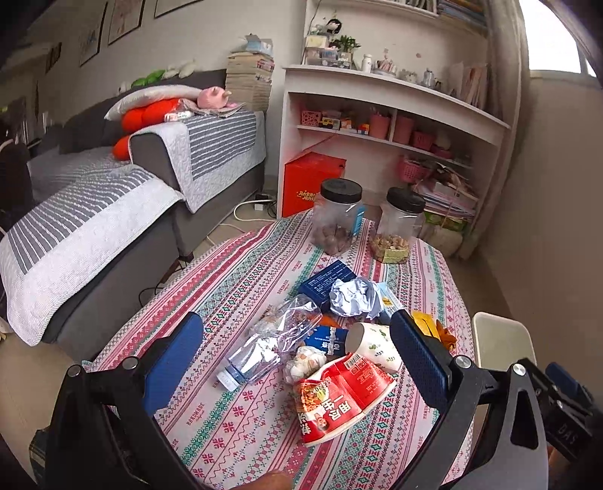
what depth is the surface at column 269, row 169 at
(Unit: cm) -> 140.8cm.
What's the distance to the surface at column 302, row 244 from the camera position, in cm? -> 58.8cm.
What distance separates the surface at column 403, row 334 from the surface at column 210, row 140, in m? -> 0.894m.
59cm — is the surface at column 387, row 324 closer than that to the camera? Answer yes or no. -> Yes.
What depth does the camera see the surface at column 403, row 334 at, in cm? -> 9.6cm.
